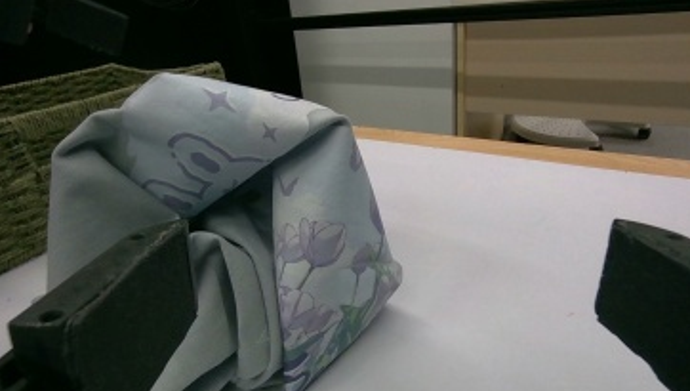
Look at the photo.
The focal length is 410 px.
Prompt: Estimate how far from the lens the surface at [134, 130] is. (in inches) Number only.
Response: 7.4

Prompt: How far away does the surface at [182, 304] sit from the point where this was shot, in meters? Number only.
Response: 0.088

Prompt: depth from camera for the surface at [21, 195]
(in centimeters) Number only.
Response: 36.3

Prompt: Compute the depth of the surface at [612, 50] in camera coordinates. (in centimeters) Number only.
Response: 129.1

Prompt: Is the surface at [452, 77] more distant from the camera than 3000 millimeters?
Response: no

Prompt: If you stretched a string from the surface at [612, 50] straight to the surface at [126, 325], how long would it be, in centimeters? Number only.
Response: 158.4

